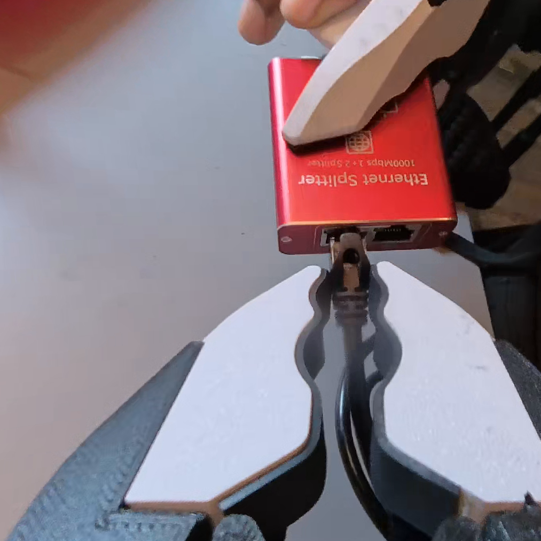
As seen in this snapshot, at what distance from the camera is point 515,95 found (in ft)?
2.120

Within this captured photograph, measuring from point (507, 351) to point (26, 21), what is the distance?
320 mm

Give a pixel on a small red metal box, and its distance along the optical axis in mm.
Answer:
(361, 169), 134 mm

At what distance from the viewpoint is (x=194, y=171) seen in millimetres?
271

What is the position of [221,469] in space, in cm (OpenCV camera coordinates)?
(-0.7, 3.2, 6.8)

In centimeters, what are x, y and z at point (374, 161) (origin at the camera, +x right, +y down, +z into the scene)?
(3.5, -3.4, 13.5)

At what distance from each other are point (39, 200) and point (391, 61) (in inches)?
7.16

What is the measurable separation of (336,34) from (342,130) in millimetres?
34

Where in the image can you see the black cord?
(353,407)

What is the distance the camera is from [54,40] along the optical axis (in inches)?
11.43

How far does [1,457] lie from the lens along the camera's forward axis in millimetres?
178

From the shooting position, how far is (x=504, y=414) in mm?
69

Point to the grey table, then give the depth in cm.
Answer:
(31, 230), 22.7 cm

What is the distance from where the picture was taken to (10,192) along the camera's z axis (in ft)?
0.767

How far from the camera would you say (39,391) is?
192mm

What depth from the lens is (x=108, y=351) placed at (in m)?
0.207

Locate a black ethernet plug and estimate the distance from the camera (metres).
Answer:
(351,275), 0.131 metres
